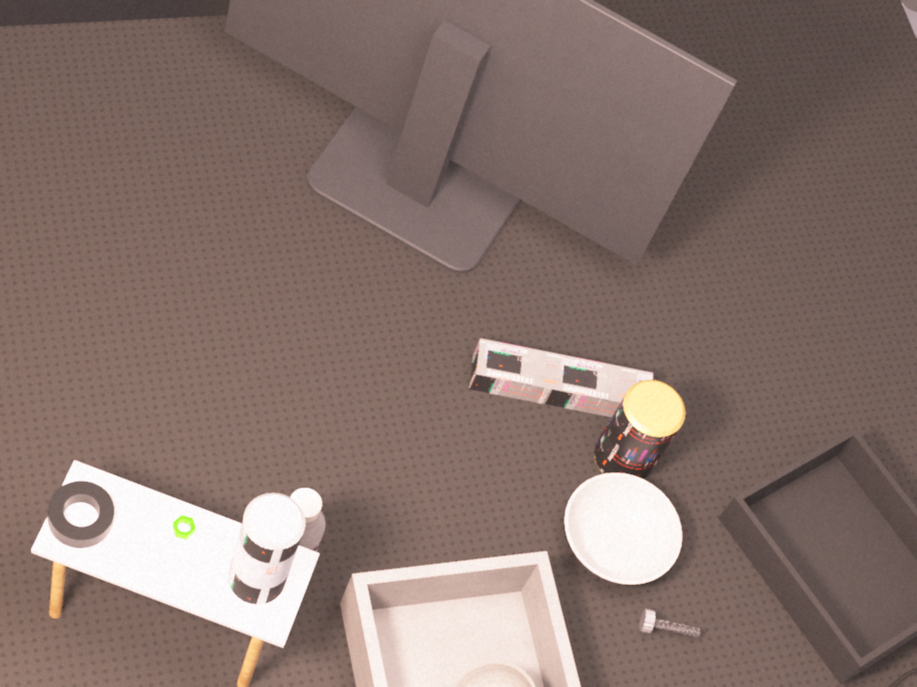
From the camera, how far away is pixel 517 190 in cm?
214.8

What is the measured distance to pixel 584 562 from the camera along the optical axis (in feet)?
6.531

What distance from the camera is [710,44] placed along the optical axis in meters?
2.431

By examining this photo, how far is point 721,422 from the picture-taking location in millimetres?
2157

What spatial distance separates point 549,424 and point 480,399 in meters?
0.079

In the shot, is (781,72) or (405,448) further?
(781,72)

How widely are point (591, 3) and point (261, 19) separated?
431 mm

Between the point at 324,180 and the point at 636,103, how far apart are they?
0.412 metres

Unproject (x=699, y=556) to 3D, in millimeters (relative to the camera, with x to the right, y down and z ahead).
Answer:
(256, 226, 2067)

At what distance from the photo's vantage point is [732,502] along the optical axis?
2.058 metres

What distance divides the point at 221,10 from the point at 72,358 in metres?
1.300

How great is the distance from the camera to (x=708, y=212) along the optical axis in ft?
7.542

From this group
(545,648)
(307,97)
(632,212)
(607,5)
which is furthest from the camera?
(607,5)

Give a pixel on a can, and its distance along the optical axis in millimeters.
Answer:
(266, 548), 1661 millimeters

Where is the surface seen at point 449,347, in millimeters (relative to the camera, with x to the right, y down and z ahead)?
(-10, 5, 2131)

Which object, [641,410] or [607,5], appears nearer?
[641,410]

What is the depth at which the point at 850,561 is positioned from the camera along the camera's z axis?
2.100m

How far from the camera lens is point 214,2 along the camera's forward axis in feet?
10.510
